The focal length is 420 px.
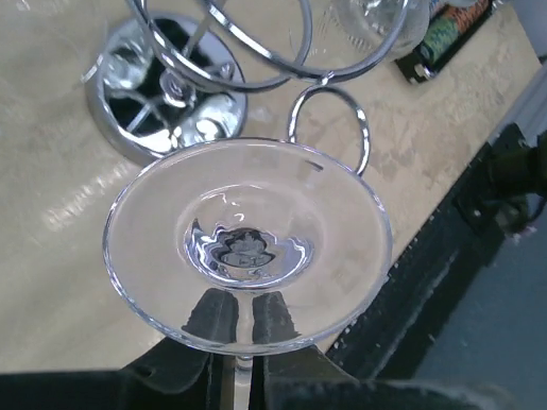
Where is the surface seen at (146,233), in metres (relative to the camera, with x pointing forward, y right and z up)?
(0.101, -0.031, -0.007)

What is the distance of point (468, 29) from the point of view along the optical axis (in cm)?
57.3

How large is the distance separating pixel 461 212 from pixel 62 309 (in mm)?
498

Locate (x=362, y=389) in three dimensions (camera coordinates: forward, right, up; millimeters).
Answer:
(32, 7, -15)

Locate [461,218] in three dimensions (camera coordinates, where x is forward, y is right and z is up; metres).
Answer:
(0.570, 0.259, -0.018)

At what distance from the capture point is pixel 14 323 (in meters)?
0.308

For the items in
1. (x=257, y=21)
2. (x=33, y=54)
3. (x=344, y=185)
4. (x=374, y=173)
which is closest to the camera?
(x=344, y=185)

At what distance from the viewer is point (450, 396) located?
0.032 meters

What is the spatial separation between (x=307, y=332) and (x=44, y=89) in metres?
0.338

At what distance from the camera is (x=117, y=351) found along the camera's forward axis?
0.342 m

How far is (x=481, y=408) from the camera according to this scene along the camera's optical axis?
0.104 ft

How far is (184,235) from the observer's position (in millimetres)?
107

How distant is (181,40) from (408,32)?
0.207 meters

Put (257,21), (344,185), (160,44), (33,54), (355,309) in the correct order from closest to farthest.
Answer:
(355,309), (344,185), (160,44), (33,54), (257,21)

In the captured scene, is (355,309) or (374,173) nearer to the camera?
(355,309)

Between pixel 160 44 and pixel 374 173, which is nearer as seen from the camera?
pixel 160 44

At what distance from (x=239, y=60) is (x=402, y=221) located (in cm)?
27.6

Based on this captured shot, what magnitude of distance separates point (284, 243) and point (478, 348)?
56.0 cm

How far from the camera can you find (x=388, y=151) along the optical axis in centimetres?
52.2

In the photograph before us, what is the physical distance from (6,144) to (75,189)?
6.0cm

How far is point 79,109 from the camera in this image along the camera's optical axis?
348 millimetres

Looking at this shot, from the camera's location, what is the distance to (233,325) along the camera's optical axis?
9.5cm

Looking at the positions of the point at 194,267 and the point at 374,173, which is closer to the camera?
the point at 194,267
